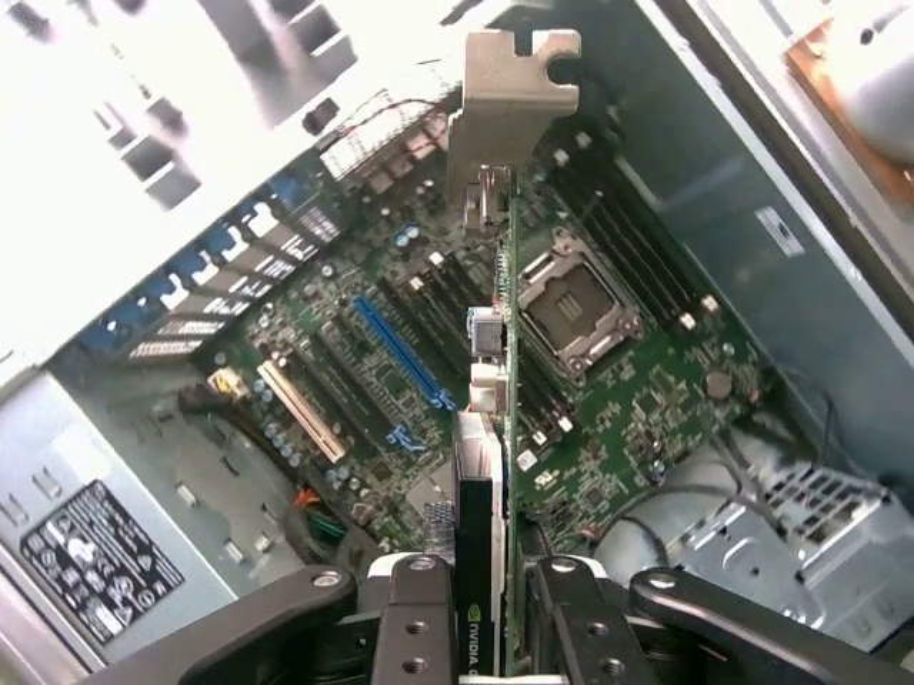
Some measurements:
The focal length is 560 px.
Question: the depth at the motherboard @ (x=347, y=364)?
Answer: Looks like 0.407 m.

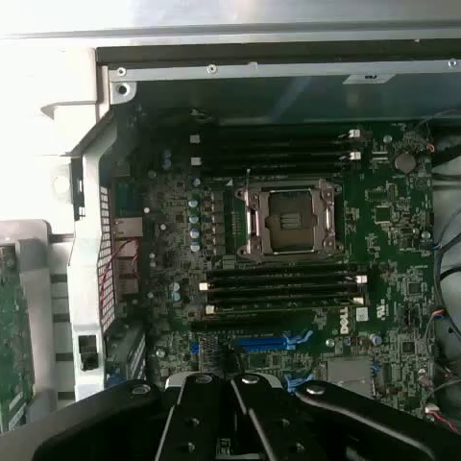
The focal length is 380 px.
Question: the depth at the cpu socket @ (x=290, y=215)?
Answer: Looks like 0.359 m.

